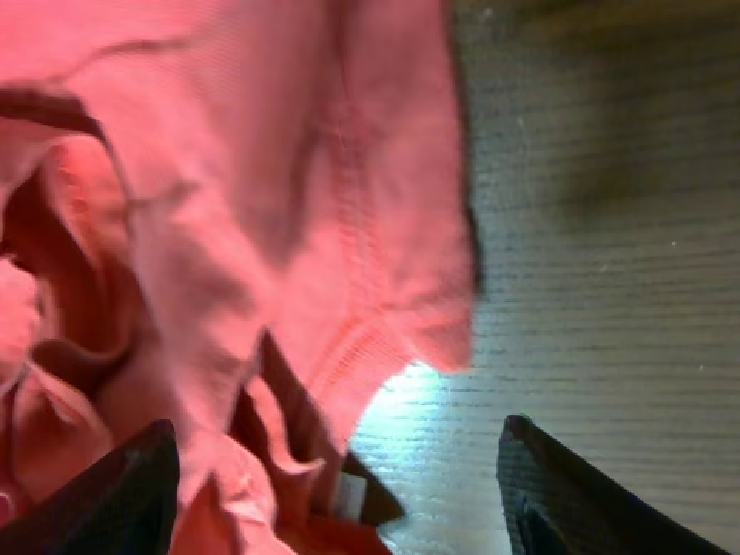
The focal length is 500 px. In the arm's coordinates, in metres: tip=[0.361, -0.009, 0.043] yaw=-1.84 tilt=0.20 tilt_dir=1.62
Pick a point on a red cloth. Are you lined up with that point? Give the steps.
Red cloth: pixel (190, 151)
Where the gripper would land: (368, 325)
Offset right in the image: about -0.044 m
Offset up in the image: about 0.045 m
Image right, in the arm's axes = (cos(yaw), sin(yaw)) = (cos(-1.84), sin(-1.84)) = (-0.266, -0.964)
Image up, in the arm's axes = (-sin(yaw), cos(yaw)) = (0.964, -0.266)
Move = offset right * image right + offset up * image up = -0.044 * (-0.266, -0.964) + 0.045 * (0.964, -0.266) = (0.055, 0.030) m
Goal = tip + move = (0.361, -0.009) + (0.055, 0.030) = (0.416, 0.021) m
Distance to move = sqrt(0.055^2 + 0.030^2) = 0.063 m
Lined up (within 0.02 m)? 0.063 >= 0.02, so no
